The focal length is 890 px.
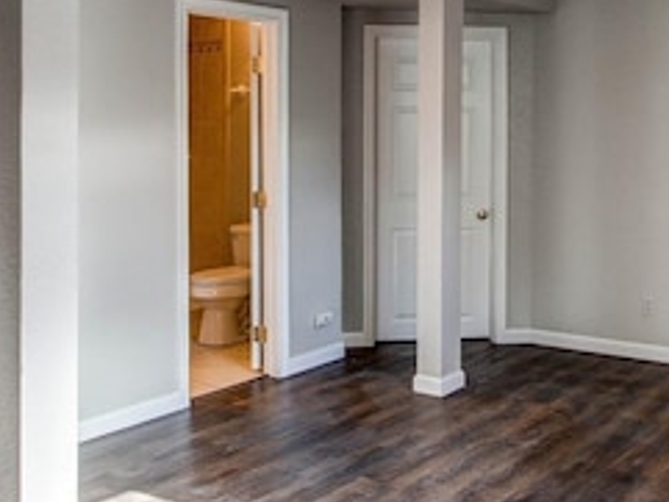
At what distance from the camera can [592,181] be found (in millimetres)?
5662

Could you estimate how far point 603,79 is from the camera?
5526mm

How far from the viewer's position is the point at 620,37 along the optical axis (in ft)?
17.8

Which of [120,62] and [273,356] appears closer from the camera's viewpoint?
[120,62]

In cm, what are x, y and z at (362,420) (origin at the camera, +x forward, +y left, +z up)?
(459, -16, -82)

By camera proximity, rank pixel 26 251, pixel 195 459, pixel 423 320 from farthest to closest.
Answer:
pixel 423 320 → pixel 195 459 → pixel 26 251

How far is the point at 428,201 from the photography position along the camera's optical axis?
16.1 feet

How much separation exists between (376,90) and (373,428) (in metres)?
2.28

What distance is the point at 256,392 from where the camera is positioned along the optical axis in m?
5.10

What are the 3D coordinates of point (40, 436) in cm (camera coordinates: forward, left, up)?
(309, 94, -58)

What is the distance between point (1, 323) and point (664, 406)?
131 inches

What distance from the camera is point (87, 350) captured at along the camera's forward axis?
174 inches

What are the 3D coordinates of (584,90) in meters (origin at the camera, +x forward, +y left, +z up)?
(5.62, -1.65, 1.06)

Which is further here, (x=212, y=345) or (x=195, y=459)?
(x=212, y=345)

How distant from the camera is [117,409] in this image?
15.0 ft

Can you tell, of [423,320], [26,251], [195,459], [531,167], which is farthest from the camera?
[531,167]

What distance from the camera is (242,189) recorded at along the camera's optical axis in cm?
672

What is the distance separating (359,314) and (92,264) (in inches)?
80.0

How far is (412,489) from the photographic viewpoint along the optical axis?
3738mm

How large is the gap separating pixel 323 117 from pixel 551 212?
5.50ft

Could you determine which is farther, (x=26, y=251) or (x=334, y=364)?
(x=334, y=364)

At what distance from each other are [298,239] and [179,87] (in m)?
1.23

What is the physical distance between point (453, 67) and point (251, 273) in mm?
1865
